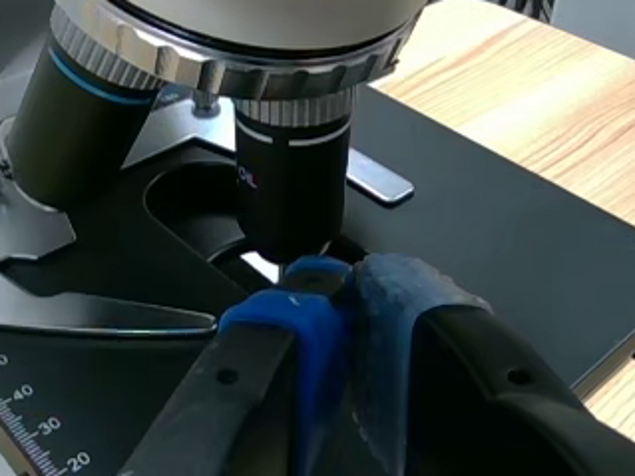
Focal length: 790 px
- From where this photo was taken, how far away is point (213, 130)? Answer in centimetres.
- 21.1 centimeters.
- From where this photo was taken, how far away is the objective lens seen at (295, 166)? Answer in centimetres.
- 14.5 centimeters.
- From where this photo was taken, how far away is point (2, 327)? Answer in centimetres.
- 15.2 centimeters.
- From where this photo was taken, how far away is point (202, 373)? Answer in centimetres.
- 9.4 centimeters.
